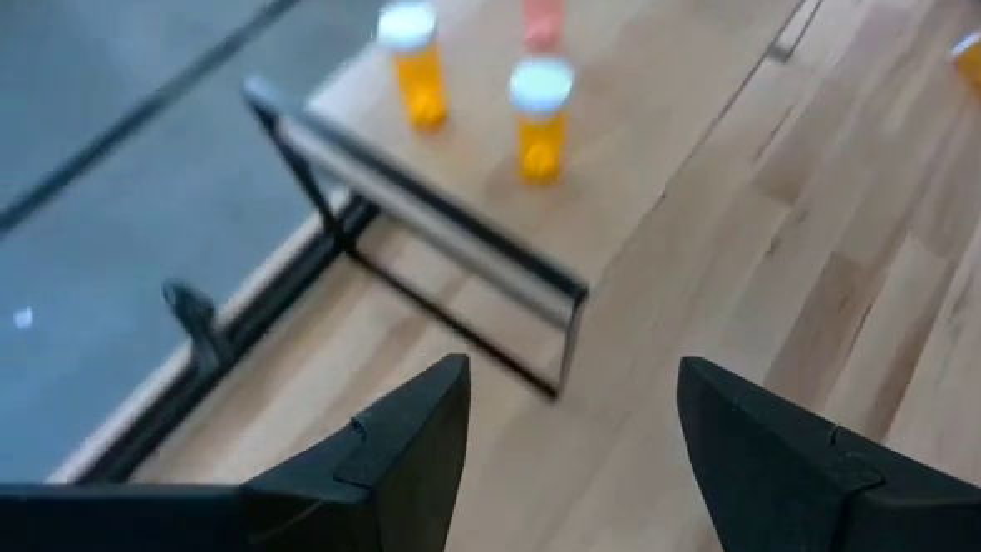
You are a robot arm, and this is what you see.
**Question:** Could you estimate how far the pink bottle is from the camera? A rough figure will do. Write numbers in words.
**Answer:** thirty-one centimetres

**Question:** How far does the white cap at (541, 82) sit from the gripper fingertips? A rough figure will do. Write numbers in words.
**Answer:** sixteen centimetres

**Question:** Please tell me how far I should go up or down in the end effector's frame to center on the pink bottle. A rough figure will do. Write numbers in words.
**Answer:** ten centimetres up

